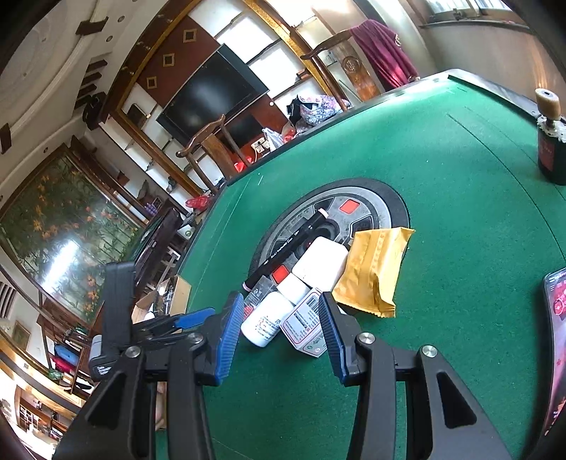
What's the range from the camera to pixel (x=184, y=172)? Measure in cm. 276.6 cm
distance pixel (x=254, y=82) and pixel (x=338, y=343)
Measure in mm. 2247 mm
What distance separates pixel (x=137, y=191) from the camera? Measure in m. 3.064 m
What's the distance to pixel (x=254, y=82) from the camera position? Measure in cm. 168.8 cm
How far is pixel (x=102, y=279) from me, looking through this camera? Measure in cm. 225.7 cm
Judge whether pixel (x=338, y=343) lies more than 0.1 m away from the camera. no
